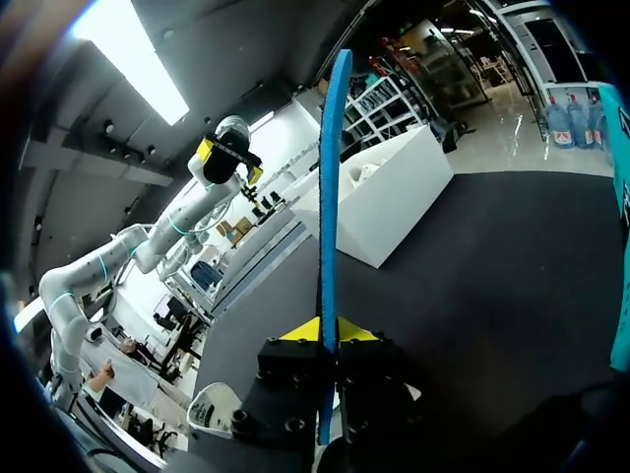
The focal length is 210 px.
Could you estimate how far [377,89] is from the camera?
8.502 ft

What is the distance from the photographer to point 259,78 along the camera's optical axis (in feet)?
10.68

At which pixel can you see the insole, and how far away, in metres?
(330, 177), 0.077 metres

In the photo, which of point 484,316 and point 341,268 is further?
point 341,268

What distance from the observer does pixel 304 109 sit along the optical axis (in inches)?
164.50

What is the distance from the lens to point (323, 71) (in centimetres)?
344.8

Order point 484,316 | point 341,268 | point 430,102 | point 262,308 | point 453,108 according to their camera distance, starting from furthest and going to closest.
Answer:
point 453,108, point 430,102, point 262,308, point 341,268, point 484,316

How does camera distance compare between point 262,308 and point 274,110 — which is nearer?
point 262,308

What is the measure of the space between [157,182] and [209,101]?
1.96 meters

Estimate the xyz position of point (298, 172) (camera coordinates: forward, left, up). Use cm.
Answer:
(410.3, 64.6, 144.6)

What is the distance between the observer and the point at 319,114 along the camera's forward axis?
4.29 meters

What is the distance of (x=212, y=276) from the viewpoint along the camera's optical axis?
3.13m

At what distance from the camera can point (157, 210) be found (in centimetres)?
351.5

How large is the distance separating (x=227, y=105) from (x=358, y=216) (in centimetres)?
491.1

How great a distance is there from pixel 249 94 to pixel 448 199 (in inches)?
202.45

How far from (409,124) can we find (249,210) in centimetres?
355.4

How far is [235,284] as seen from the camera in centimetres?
110.0

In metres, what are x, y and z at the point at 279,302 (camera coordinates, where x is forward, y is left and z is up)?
(0.546, 0.141, -0.165)
